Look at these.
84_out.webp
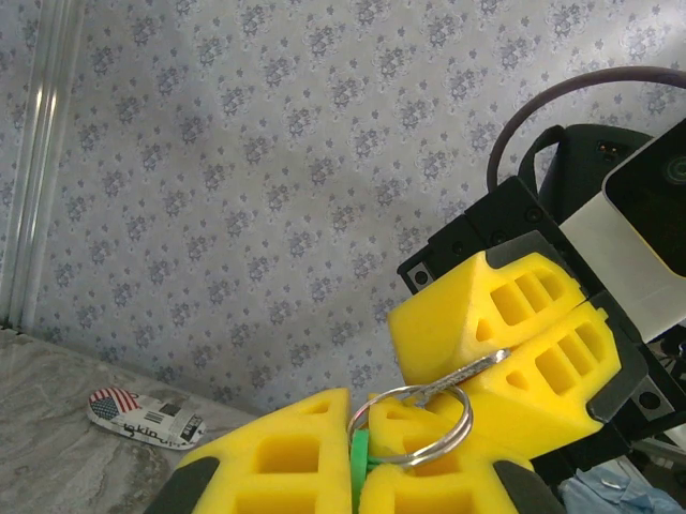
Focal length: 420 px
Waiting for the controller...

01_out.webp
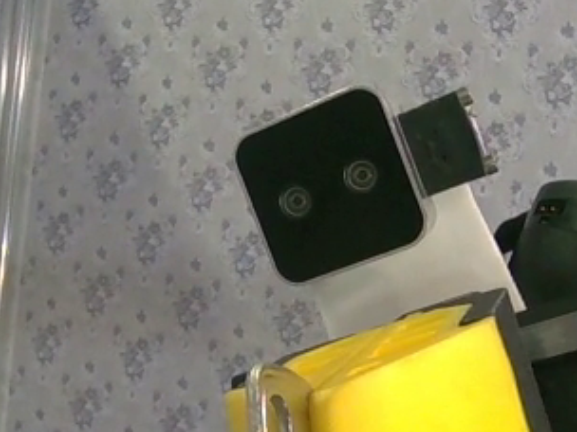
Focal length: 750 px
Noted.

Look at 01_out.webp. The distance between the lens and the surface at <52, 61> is 87.9 centimeters.
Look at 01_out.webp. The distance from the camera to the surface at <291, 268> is 19.3 centimeters.
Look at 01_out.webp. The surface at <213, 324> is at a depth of 79.5 centimeters.
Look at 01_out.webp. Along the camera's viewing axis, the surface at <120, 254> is 83.4 centimeters out.
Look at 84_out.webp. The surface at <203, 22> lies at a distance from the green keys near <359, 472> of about 77.7 centimeters.
